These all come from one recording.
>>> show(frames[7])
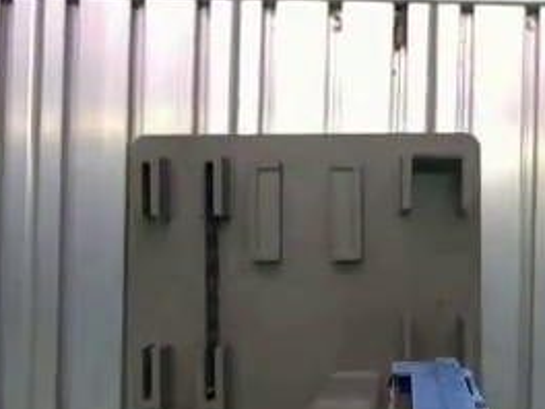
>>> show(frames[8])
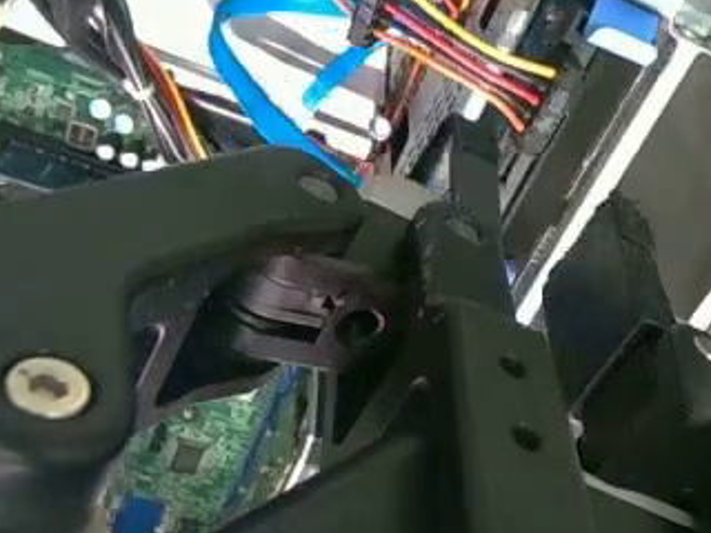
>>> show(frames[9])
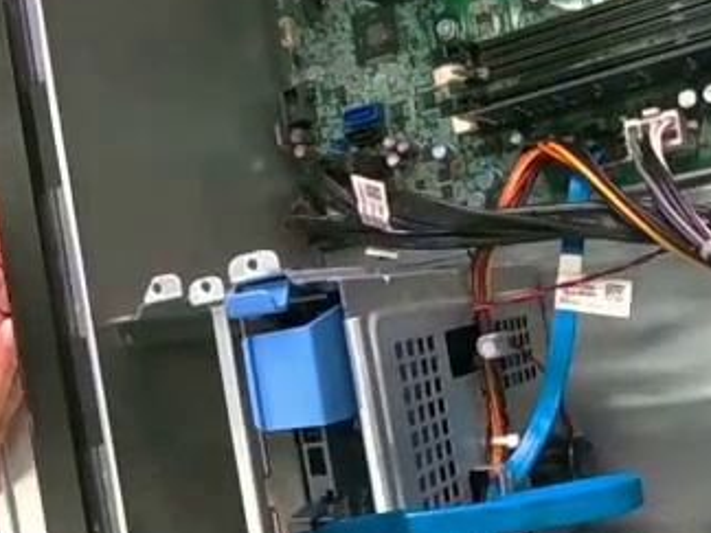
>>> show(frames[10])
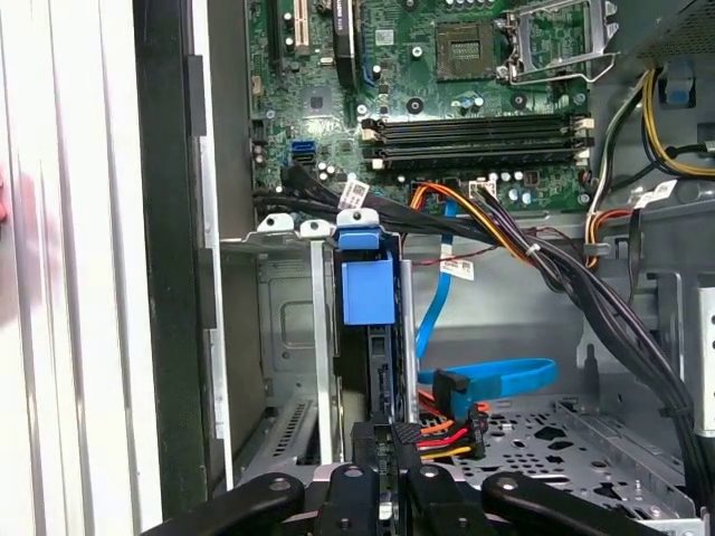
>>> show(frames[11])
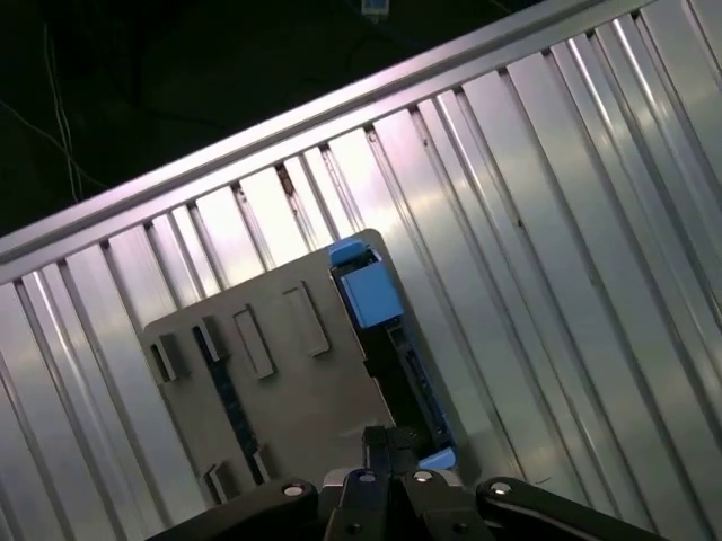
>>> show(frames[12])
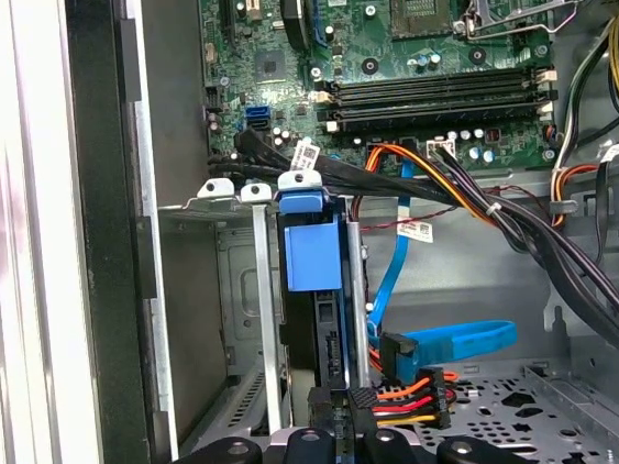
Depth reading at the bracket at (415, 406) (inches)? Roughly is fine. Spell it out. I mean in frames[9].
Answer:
ten inches
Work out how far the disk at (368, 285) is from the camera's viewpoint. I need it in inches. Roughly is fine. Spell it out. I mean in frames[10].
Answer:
seven inches
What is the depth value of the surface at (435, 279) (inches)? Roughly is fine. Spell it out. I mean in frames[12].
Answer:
thirteen inches
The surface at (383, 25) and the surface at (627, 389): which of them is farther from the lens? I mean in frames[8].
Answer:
the surface at (383, 25)
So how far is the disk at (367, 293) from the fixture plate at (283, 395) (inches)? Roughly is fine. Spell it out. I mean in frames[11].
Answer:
seven inches
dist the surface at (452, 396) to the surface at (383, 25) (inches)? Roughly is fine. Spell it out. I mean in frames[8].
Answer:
six inches
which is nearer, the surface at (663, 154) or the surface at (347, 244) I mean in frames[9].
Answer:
the surface at (663, 154)
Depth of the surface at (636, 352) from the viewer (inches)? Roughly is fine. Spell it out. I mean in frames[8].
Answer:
five inches
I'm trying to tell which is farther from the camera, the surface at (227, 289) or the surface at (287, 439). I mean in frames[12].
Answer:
the surface at (227, 289)
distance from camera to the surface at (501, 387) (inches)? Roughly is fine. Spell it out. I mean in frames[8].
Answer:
three inches
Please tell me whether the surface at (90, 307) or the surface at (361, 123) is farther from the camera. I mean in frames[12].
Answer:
the surface at (361, 123)
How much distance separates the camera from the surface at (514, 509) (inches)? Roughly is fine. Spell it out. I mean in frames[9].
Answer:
seven inches
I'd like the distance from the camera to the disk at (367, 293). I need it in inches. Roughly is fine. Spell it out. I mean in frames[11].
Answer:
eight inches
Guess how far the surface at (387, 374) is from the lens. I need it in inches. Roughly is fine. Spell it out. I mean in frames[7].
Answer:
nineteen inches
